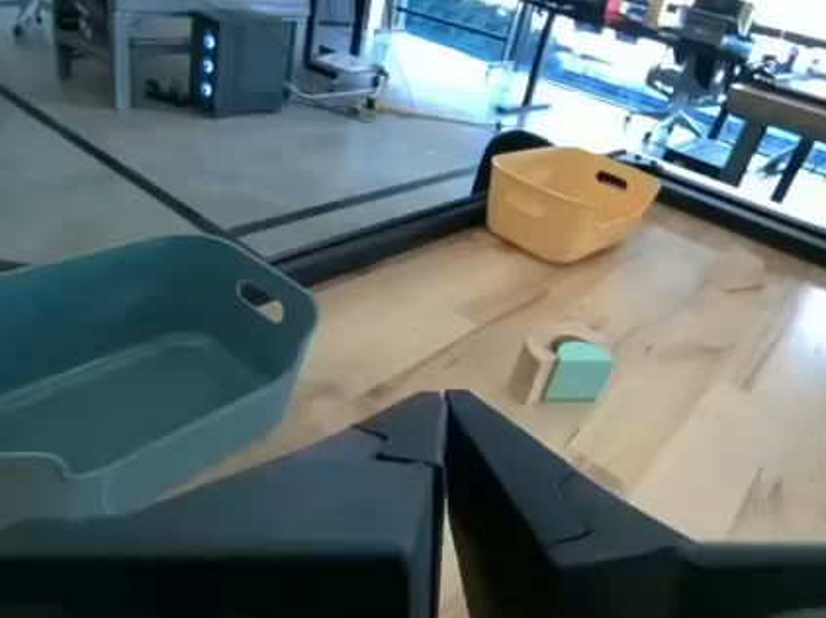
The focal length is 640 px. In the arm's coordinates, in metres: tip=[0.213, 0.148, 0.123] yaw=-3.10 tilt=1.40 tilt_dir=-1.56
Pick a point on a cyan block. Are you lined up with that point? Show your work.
Cyan block: pixel (586, 362)
Spot straight below the gripper: below the image
Offset right in the image ≈ 0.125 m
Offset up in the image ≈ 0.204 m
Image right, in the arm's axes = (cos(yaw), sin(yaw)) = (cos(-3.10), sin(-3.10)) = (-0.999, -0.042)
Image up, in the arm's axes = (-sin(yaw), cos(yaw)) = (0.042, -0.999)
Move = offset right * image right + offset up * image up = 0.125 * (-0.999, -0.042) + 0.204 * (0.042, -0.999) = (-0.116, -0.209) m
New position = tip + move = (0.213, 0.148) + (-0.116, -0.209) = (0.097, -0.061) m
Distance to move = sqrt((-0.116)^2 + (-0.209)^2) = 0.239 m
Lined up (within 0.02 m)? 0.239 >= 0.02, so no
